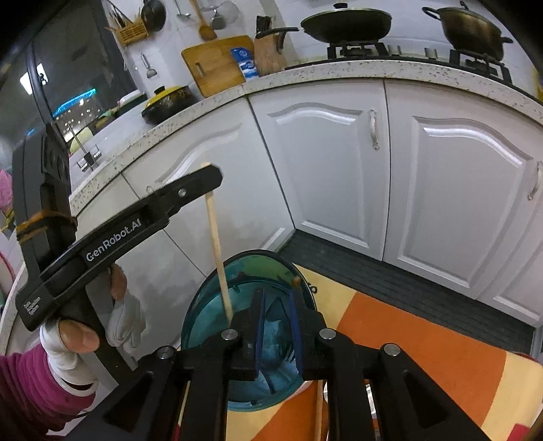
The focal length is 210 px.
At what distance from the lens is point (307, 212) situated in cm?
87.6

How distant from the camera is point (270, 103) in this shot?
55.4 cm

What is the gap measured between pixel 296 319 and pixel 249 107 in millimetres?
717

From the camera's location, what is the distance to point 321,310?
263 mm

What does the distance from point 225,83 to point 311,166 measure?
57.8 centimetres

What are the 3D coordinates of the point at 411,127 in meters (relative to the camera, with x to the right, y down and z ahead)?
(0.312, -0.257, 0.345)

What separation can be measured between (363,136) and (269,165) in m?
0.41

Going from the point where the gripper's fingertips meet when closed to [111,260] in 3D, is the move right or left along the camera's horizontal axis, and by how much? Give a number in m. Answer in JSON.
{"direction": "left", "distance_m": 0.078}

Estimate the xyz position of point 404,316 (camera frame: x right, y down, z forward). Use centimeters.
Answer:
(16.5, 9.5, 21.4)

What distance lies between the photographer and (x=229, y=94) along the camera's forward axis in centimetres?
51.2

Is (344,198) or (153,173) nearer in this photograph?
(153,173)

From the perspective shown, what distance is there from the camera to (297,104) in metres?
0.50

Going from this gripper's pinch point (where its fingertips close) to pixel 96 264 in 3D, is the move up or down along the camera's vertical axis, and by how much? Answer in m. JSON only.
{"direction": "up", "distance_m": 0.026}

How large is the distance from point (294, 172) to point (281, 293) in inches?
25.61

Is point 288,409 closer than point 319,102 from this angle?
Yes

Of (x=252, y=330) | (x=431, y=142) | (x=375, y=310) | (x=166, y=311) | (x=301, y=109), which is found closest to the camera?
(x=252, y=330)

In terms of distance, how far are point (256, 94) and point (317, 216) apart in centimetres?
53.1

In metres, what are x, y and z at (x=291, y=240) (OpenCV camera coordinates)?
(0.090, -0.003, 1.048)

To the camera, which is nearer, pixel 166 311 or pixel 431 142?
pixel 431 142

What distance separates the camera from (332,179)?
2.121 feet

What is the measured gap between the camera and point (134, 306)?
5.77 inches

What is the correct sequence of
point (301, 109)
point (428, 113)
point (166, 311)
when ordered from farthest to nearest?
point (166, 311), point (301, 109), point (428, 113)

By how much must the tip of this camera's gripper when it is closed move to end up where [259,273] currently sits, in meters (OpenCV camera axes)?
(-0.012, -0.010, 0.040)

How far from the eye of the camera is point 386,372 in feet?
0.17

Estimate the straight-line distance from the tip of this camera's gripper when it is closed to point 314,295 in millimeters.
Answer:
167

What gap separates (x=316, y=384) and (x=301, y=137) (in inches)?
24.86

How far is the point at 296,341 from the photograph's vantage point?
0.267ft
